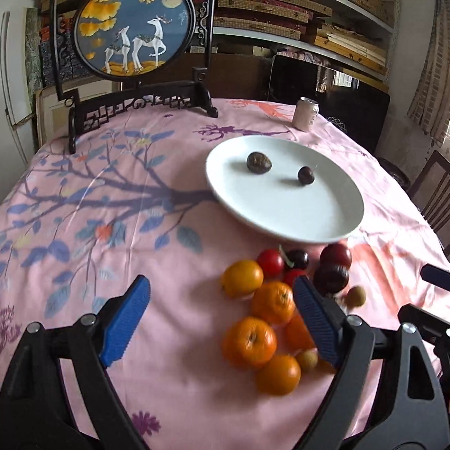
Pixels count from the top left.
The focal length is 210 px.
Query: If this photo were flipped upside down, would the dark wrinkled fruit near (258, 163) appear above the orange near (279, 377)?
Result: No
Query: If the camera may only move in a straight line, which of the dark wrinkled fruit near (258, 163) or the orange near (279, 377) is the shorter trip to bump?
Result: The orange
